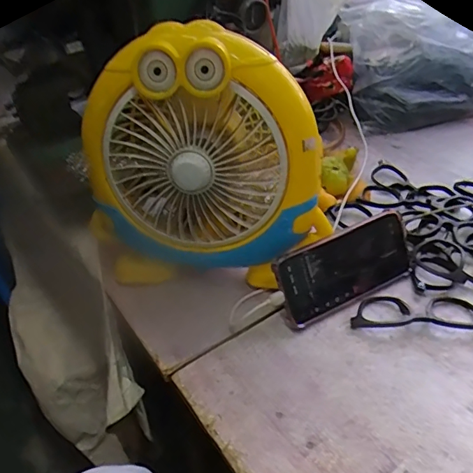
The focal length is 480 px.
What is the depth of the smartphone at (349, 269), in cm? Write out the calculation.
Edges: (278, 286), (405, 231)
Real size parallel to the image plane ≈ 15.1 cm
Size in the image = √((405 - 278)² + (286 - 231)²) = 138 px
Depth = focal length × real size / size in the image = 480 × 15.1 / 138 = 52.5 cm
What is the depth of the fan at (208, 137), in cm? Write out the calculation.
Edges: (164, 21), (164, 281)
Real size parallel to the image plane ≈ 27.1 cm
Size in the image = 281 - 21 = 260 px
Depth = focal length × real size / size in the image = 480 × 27.1 / 260 = 50.0 cm
